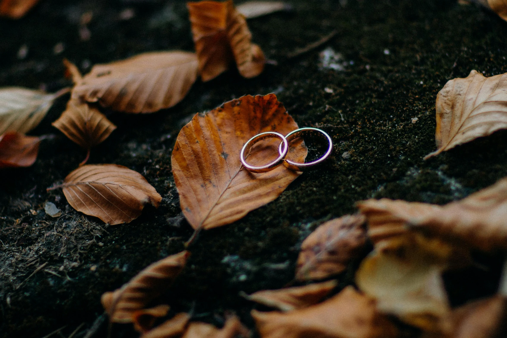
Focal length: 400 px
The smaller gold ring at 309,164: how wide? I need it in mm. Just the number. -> 22
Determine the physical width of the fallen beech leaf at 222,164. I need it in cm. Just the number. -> 6.0
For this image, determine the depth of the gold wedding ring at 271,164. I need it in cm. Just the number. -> 15.9
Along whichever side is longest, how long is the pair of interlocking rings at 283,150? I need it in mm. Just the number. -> 38
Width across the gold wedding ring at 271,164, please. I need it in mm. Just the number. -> 21
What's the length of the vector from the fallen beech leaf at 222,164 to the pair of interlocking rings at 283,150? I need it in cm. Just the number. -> 2.6
